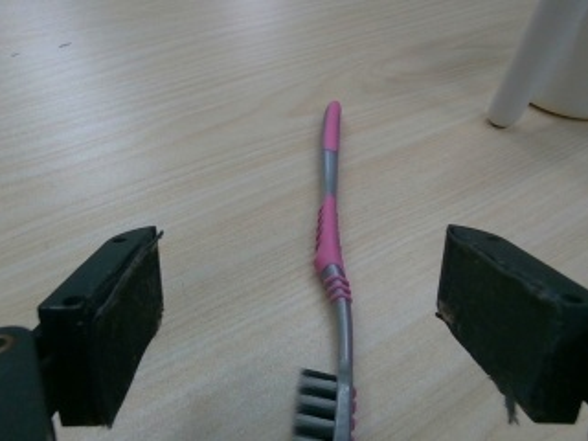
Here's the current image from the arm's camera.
What's the range from the camera to the cup at pixel (583,56) in centimeters? Round it. Tell me briefly.
Answer: Depth: 22 cm.
Work out how far the spot at pixel (322,283) is from the camera's viewpoint. (Unit: centimeters) Round it. Tell me briefly.
Answer: About 16 cm.
From the spot at pixel (214,35), how far is the cup at pixel (583,56) in centimeters? Round it. Tell me briefly.
Answer: It's about 23 cm.
What's farther from the viewpoint: the toothbrush at pixel (329,248) or the spot at pixel (458,412)? Tell me briefly.
Answer: The farther one is the toothbrush at pixel (329,248).
The spot at pixel (214,35) and the spot at pixel (535,269): which of them is farther from the lens? Tell me briefly.
Answer: The spot at pixel (214,35) is the farther one.
Tell me how far into the scene the spot at pixel (92,219) sits, measured from the camera. (Unit: centimeters) Round it. Tell me briefly.
Answer: 17 cm from the camera.
